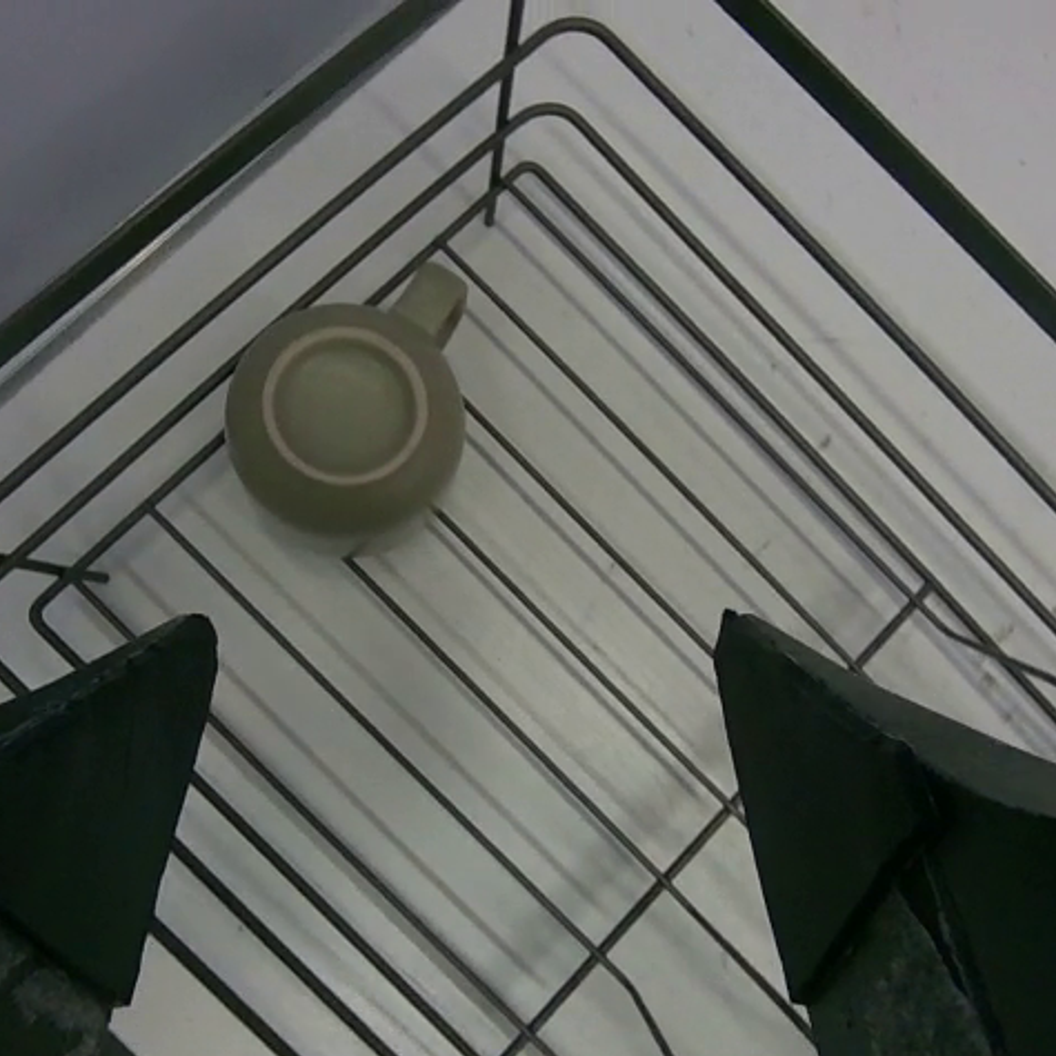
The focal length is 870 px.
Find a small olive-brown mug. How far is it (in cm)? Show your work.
Location: (345, 423)
Opposite edges: (342, 552), (346, 305)
Size in the image = √((346 − 342)² + (552 − 305)²) = 247 px
Physical size ≈ 6.3 cm
Distance = focal length × physical size / size in the image = 870 × 6.3 / 247 = 22.2 cm
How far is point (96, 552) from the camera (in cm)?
26.7
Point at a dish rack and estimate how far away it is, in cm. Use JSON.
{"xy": [463, 843], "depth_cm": 28.0}
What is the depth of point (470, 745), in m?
0.283
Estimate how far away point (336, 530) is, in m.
0.221
